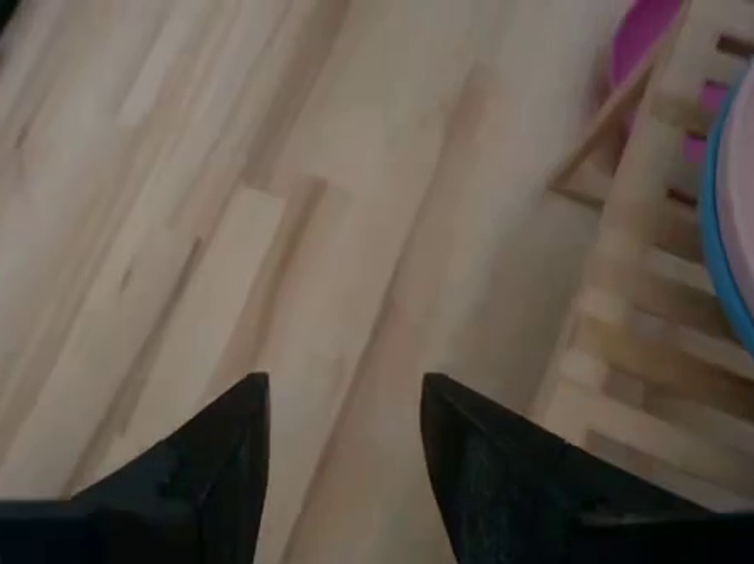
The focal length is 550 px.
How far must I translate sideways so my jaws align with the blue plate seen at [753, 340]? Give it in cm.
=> right: 13.9cm
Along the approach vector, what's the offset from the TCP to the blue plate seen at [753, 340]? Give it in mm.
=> 70mm
